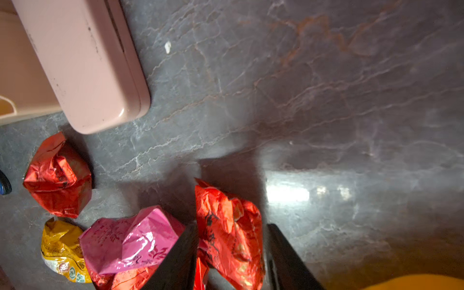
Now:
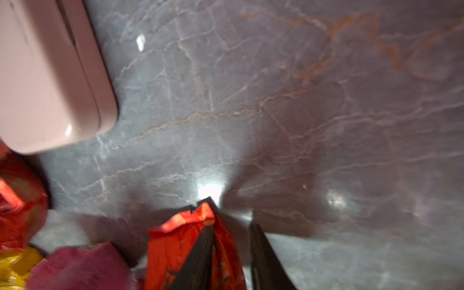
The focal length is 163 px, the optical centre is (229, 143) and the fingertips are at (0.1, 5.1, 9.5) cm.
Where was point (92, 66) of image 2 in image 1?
[134, 66]
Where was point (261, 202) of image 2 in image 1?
[260, 160]
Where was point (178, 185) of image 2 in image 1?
[197, 154]
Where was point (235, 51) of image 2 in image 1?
[234, 48]
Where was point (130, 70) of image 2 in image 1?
[159, 68]
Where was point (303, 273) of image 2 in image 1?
[296, 215]
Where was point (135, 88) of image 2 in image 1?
[163, 81]
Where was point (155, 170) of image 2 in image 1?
[179, 144]
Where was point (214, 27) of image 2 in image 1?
[220, 32]
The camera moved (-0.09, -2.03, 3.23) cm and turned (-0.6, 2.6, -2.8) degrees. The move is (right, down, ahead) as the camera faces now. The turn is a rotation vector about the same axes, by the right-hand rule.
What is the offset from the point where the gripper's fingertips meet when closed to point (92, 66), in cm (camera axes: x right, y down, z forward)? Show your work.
Match in image 1: (134, 66)
Lens distortion: small
With the camera's turn undone = (134, 66) rotated by (0.6, -2.6, 2.8) degrees = (127, 57)
Shift in x = 127 − 92 = 35 px
Pixels from centre = 127 − 229 = -102 px
Depth = (focal length × move right − pixels from centre × move ahead) / shift = (163 × (-0.09) − (-102) × 3.23) / 35 = (-14.67 − (-329.46)) / 35 = 314.79 / 35 = 9.0 cm
Right of the camera ≈ -7.6 cm
Down from the camera ≈ -4.0 cm
Offset = (right, down, depth) − fingertips = (-7.6, -4.0, 9.0) − (0.1, 5.1, 9.5) = (-7.7, -9.1, -0.5) cm
Would the fingertips close on that exact spot? no
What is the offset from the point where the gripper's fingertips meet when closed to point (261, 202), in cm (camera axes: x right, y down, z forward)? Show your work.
Match in image 1: (260, 160)
Lens distortion: small
With the camera's turn undone = (260, 160) rotated by (0.6, -2.6, 2.8) degrees = (252, 159)
Shift in y = 159 − 202 = -43 px
Pixels from centre = 159 − 143 = 16 px
Depth = (focal length × move down − pixels from centre × move ahead) / shift = (163 × (-2.03) − 16 × 3.23) / (-43) = (-330.89 − 51.68) / (-43) = -382.57 / (-43) = 8.9 cm
Right of the camera ≈ 1.8 cm
Down from the camera ≈ 3.0 cm
Offset = (right, down, depth) − fingertips = (1.8, 3.0, 8.9) − (0.1, 5.1, 9.5) = (1.7, -2.1, -0.6) cm
Would the fingertips close on that exact spot? no
